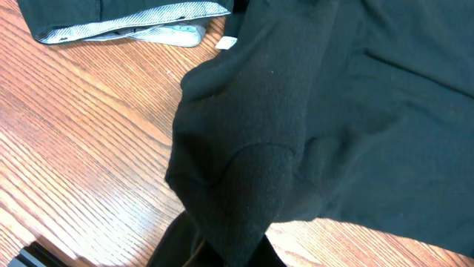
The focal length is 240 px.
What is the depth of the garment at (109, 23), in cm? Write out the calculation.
Actual span ≈ 19.7 cm
Edges: (27, 23), (207, 23)
Apparent span = 207 - 27 = 180 px
Depth = focal length * actual span / apparent span = 240 * 19.7 / 180 = 26.3 cm
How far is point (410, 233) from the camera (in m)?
0.317
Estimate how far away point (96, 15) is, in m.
0.258
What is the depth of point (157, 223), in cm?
31.1
